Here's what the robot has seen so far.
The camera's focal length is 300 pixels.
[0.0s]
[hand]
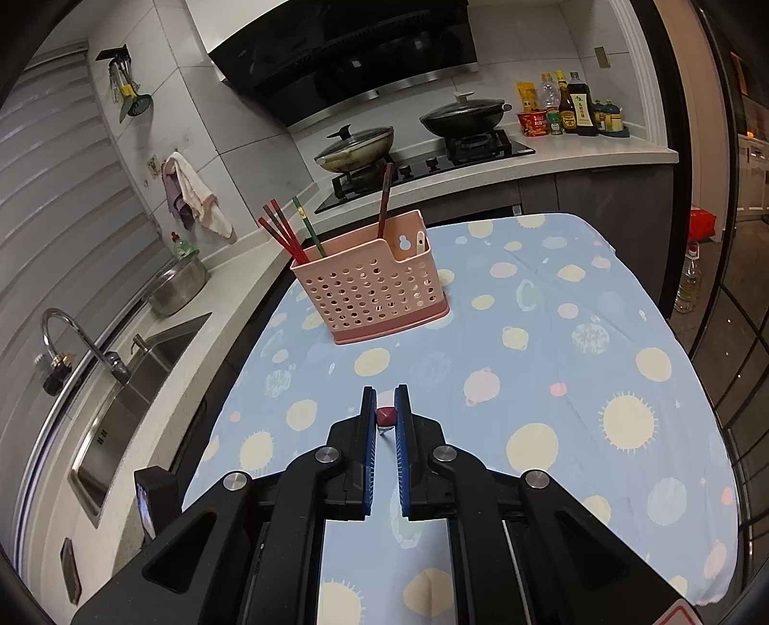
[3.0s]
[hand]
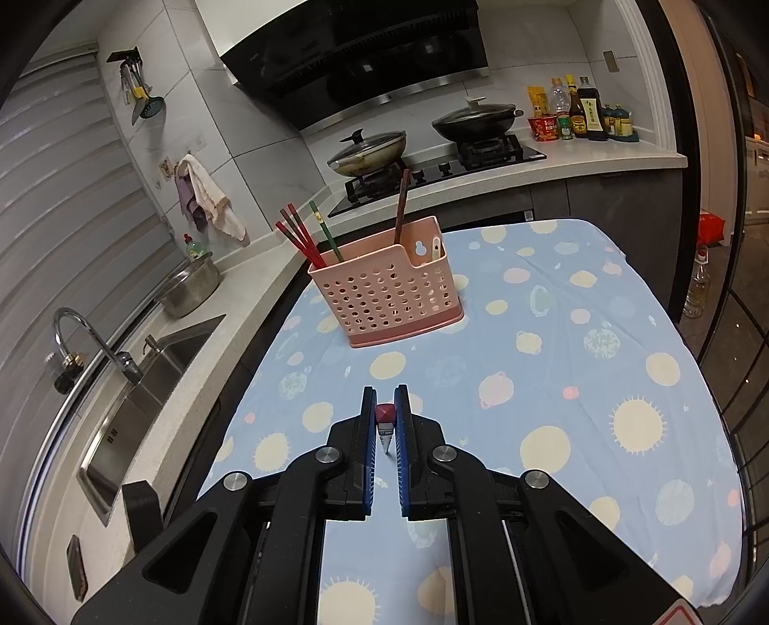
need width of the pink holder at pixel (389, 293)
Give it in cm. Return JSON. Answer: {"answer_cm": 17.9}
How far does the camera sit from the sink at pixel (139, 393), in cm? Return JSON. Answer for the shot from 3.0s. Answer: {"answer_cm": 64.7}
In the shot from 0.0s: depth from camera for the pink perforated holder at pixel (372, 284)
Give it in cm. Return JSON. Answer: {"answer_cm": 39.1}
